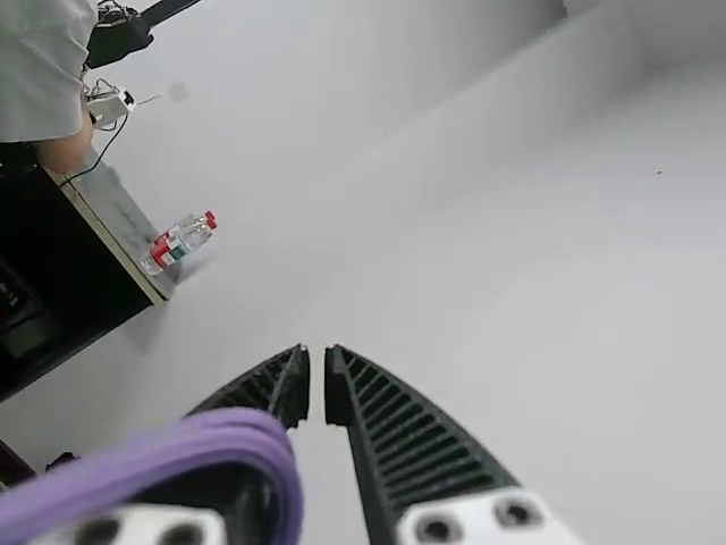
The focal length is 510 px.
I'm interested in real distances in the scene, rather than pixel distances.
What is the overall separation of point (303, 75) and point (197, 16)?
30.2 cm

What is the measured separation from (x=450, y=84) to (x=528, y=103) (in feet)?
0.933

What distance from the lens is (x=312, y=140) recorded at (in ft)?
4.964

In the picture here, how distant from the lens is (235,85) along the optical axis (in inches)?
54.88

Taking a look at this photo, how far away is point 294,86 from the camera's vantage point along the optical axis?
4.755 ft

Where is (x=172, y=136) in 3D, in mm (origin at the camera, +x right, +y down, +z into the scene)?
(-532, -365, 1378)

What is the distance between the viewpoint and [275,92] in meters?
1.435

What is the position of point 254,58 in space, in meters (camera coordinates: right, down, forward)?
(-0.316, -0.582, 1.393)

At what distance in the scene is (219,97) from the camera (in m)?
1.390

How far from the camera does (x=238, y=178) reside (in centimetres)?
146.8

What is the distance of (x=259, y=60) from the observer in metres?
1.399

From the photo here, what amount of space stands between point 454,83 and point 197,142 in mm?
792

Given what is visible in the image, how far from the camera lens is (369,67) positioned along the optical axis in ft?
4.943

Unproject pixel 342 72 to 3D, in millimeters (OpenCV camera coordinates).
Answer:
(-84, -582, 1485)

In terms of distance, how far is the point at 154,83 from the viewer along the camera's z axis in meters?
1.328
